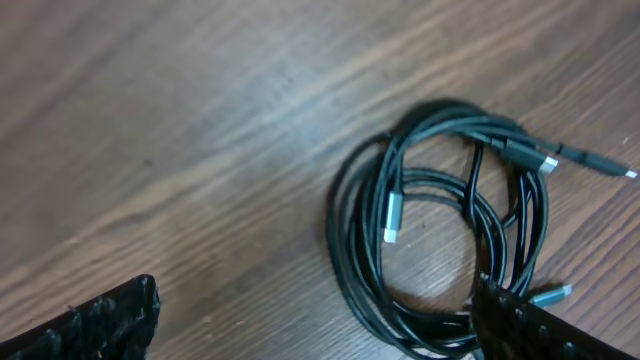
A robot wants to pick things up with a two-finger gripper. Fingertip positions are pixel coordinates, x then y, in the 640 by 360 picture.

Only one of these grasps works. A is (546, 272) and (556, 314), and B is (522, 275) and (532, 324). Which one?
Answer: A

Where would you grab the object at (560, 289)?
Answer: [[545, 269], [554, 318]]

